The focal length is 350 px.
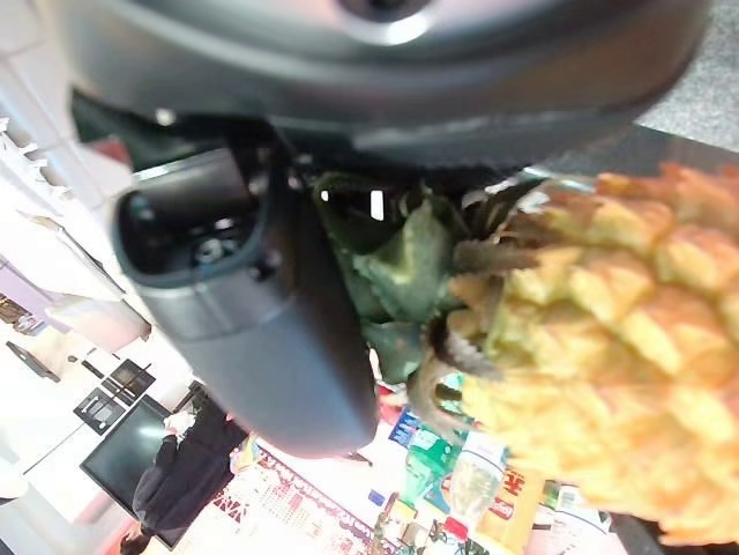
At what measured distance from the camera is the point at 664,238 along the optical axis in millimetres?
77

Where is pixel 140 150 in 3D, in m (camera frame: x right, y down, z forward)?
(-0.034, -0.021, 0.053)

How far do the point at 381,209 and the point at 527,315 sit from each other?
4.5 cm

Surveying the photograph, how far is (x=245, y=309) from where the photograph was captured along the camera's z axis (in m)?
0.057

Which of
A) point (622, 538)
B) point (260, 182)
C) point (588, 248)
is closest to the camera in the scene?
point (260, 182)

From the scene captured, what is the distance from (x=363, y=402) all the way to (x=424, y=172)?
0.180 ft

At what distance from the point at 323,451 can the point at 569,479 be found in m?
0.064

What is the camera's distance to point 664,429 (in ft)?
0.243

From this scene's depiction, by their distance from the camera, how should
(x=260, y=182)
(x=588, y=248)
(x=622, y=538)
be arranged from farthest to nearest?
(x=622, y=538) → (x=588, y=248) → (x=260, y=182)

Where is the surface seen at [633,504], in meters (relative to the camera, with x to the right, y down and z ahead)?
(0.066, 0.053, 0.085)

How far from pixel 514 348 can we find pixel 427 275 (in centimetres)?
2.8

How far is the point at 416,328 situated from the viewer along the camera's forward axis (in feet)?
0.313

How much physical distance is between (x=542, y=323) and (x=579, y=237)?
0.023 metres

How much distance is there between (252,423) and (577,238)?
0.089 m

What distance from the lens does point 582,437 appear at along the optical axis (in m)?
0.082

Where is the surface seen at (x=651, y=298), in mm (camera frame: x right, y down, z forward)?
(61, 2, 74)

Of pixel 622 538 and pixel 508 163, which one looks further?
pixel 622 538

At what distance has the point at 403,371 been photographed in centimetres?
9.9

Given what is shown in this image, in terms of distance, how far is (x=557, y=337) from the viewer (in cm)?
7.8

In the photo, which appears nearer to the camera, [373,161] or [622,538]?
[373,161]

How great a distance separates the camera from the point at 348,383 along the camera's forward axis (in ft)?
0.257

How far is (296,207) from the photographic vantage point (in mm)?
62

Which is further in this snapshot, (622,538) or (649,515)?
(622,538)
